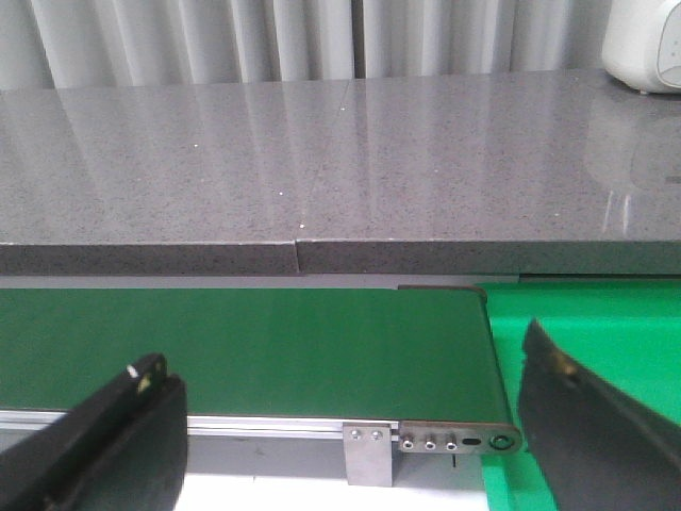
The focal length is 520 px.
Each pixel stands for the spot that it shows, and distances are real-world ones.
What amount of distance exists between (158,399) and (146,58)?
45.91 inches

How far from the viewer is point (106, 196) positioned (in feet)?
2.13

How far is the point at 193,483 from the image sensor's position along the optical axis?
0.41 meters

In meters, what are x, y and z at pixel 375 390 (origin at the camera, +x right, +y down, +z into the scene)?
(0.028, 0.109, 0.389)

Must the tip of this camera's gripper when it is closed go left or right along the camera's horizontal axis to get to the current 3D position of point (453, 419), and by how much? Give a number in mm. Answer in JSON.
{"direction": "right", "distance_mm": 77}

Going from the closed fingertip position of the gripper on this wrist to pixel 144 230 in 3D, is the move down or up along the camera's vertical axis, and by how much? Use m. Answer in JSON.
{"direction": "up", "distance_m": 0.046}

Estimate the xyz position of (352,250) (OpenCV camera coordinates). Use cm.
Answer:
(1.6, 0.8, 52.8)

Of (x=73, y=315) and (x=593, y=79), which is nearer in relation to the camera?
(x=73, y=315)

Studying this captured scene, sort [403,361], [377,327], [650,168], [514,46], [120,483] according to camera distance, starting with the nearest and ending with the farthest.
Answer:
[120,483] → [403,361] → [377,327] → [650,168] → [514,46]

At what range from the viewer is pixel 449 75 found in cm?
105.9

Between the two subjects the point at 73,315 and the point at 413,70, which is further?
the point at 413,70

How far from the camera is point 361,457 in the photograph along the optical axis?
15.11 inches

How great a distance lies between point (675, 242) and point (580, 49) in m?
0.71

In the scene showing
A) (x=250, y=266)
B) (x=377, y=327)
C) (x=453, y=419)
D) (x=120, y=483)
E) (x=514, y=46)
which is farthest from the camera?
(x=514, y=46)

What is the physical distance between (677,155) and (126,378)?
2.378 feet

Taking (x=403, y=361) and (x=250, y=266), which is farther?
(x=250, y=266)

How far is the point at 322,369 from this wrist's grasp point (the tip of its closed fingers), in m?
0.30

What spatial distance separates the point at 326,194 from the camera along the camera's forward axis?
617mm

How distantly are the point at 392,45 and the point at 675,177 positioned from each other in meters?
0.64

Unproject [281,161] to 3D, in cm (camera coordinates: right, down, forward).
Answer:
(-7.6, -11.2, 71.5)

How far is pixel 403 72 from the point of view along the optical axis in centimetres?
109.8

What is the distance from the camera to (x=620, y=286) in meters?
0.53

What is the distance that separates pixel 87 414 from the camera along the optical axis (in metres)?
0.09

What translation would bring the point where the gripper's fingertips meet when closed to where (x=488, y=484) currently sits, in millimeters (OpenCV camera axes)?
(102, 135, 248)

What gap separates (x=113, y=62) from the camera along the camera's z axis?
1158mm

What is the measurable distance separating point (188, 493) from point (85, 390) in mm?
112

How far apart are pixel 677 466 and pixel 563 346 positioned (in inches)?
18.85
